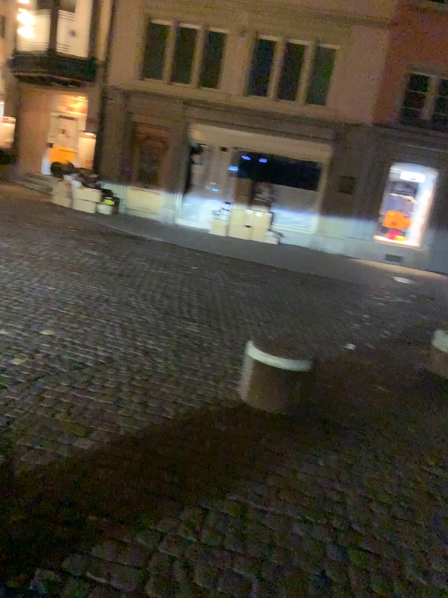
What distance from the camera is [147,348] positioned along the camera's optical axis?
4062 mm

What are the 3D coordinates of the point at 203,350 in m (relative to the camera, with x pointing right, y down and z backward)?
(-0.17, 0.50, -4.24)

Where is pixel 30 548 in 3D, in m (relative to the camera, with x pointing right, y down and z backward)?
(-0.67, 0.90, -1.73)

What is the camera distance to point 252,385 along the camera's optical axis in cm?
329

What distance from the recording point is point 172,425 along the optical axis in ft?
9.37

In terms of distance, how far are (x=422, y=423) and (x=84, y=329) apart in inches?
108

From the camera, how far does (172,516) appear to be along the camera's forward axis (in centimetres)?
206

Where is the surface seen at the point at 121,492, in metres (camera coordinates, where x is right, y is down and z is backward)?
(-0.44, 0.87, -2.16)

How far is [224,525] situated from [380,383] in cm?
252

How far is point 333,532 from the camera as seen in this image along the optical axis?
2.14 metres

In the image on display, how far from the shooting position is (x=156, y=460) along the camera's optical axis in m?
2.46

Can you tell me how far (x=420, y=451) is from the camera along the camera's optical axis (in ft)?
9.91

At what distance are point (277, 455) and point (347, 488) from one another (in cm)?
40

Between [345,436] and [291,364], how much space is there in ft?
1.79

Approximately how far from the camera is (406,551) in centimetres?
208

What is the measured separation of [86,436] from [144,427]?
343mm

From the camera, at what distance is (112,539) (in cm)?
188

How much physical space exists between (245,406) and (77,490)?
138cm
